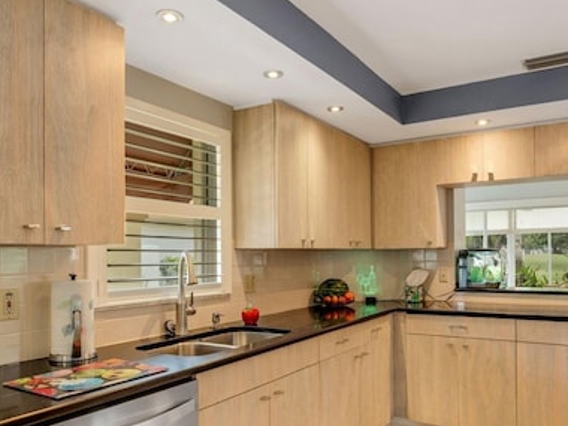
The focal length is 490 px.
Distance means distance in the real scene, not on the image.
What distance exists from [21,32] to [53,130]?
0.32 meters

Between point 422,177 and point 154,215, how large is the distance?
2225 millimetres

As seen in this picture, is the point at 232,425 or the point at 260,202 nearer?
the point at 232,425

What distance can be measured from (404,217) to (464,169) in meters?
0.59

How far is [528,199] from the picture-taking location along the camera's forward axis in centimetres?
778

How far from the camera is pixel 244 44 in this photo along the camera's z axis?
7.29ft

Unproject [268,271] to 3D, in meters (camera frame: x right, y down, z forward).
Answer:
(-0.10, 0.40, 3.35)

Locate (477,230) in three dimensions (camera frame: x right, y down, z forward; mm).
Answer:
(3307, 314, 8244)

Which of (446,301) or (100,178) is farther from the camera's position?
(446,301)

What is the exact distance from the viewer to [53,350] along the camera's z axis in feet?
6.25

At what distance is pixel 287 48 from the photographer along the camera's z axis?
89.8 inches

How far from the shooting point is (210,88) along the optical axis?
2.80 metres

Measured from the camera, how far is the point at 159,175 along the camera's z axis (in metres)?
2.60

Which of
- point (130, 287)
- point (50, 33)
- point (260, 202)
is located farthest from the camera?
point (260, 202)

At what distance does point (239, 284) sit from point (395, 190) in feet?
5.37

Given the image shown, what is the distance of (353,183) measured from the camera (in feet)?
12.5

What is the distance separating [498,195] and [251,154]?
6.32 meters

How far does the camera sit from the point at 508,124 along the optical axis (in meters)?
3.51

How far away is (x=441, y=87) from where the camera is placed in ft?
11.2

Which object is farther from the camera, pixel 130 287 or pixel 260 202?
pixel 260 202

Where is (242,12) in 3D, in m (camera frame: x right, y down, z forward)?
(-0.16, -0.77, 2.00)

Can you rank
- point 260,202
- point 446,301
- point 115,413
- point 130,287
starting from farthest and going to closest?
point 446,301
point 260,202
point 130,287
point 115,413

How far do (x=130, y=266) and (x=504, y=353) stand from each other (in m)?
2.42
